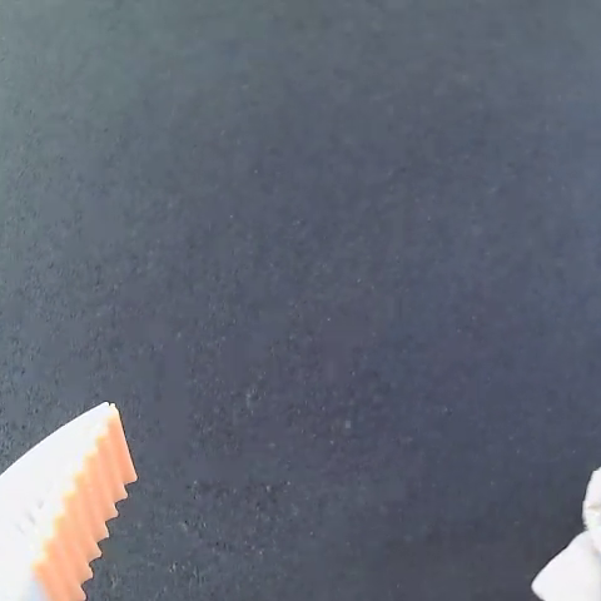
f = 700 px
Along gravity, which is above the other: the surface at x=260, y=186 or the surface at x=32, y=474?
Of the surface at x=260, y=186 and the surface at x=32, y=474, the surface at x=32, y=474 is higher.
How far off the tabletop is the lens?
The lens's height over the tabletop is 238 millimetres.
